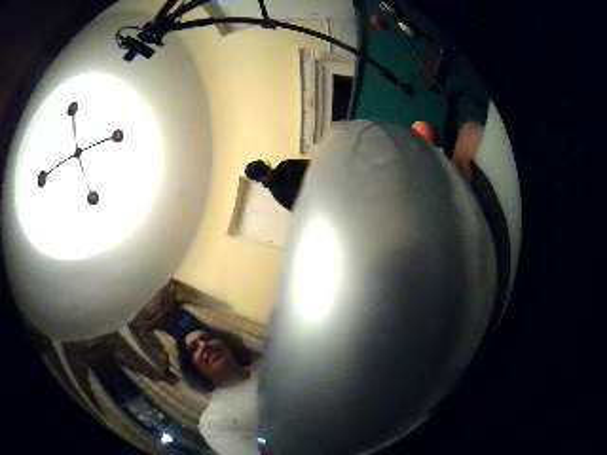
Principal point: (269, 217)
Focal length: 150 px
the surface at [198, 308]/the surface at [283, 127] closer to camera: the surface at [198, 308]
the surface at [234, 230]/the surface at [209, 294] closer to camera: the surface at [209, 294]
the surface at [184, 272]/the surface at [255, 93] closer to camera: the surface at [255, 93]
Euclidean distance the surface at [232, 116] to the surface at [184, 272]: 3.6 meters
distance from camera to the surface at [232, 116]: 2.7 meters
